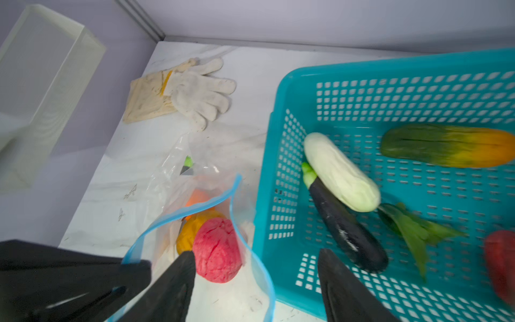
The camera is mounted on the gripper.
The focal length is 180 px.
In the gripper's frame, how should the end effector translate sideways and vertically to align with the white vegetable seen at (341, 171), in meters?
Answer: 0.120 m to the right / 0.039 m down
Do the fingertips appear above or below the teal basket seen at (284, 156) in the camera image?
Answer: below
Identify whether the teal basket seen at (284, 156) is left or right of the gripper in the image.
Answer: right
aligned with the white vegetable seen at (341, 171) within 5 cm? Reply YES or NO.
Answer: NO
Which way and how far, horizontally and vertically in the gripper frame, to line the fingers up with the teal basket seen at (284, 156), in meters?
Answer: 0.045 m to the right / 0.027 m down
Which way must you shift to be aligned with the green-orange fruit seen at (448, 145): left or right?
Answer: right
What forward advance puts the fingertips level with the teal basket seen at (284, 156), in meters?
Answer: 0.164 m
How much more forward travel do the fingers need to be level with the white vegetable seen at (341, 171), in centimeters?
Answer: 14.6 cm
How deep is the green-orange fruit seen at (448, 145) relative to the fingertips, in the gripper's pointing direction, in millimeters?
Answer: 135 mm
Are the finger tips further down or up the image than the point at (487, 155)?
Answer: down
